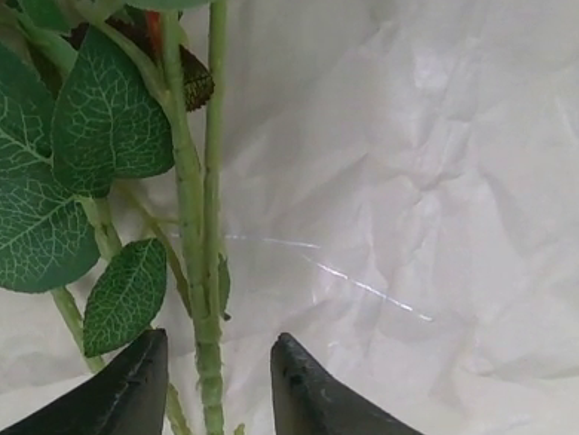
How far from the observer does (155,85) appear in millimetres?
119

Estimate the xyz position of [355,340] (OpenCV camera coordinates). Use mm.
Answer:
(20, 38, 177)

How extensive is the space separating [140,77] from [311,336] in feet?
0.303

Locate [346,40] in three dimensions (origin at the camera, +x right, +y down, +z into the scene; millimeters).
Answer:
(14, -45, 156)

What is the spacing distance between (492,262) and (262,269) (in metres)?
0.068

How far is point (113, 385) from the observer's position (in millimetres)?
98

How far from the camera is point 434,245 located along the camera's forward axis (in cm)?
17.3

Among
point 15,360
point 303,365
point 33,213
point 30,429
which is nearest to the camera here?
point 30,429

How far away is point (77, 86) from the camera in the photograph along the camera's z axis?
4.53 inches

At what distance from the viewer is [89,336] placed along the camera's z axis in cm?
13.0

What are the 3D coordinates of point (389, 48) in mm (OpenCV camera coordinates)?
(25, -44, 158)

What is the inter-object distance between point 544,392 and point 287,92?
0.415 feet

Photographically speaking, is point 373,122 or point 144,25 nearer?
point 144,25

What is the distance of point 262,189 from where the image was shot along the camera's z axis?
0.161 m

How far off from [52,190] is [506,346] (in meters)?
0.142

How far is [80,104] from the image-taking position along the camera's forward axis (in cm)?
11.6

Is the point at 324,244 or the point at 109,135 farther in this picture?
the point at 324,244

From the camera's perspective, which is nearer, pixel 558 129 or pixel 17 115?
pixel 17 115

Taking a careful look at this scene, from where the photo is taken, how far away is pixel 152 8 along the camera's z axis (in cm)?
10.6

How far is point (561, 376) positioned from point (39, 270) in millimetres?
163

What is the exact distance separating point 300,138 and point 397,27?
37mm

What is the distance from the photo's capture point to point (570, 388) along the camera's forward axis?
0.192m

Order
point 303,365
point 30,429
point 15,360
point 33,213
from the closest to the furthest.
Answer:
1. point 30,429
2. point 303,365
3. point 33,213
4. point 15,360
